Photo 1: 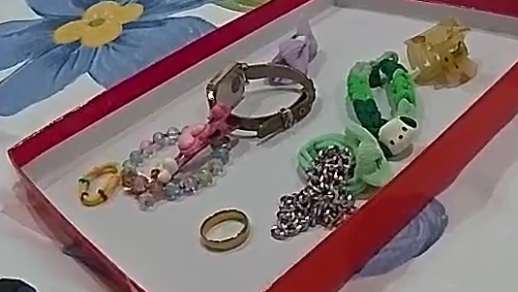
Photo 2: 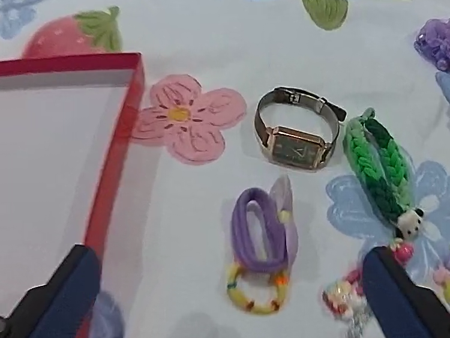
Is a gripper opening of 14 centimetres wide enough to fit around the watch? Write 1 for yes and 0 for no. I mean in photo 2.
1
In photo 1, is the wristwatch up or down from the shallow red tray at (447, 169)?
up
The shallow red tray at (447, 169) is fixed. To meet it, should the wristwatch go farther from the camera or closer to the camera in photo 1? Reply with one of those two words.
closer
